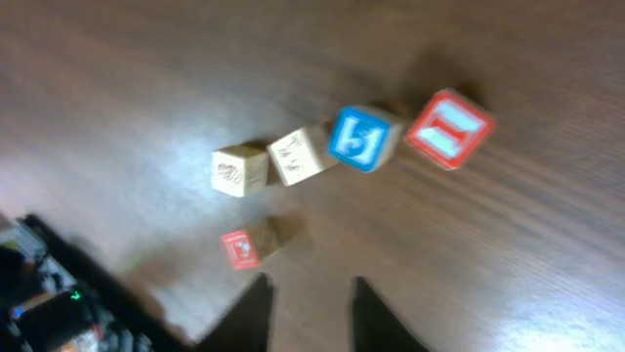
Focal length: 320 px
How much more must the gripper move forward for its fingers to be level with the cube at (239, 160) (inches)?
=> 5.5 inches
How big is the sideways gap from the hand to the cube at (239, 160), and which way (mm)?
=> left by 51 millimeters
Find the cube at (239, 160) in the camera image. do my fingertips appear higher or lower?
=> lower
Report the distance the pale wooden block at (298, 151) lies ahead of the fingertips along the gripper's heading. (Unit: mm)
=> 119 millimeters
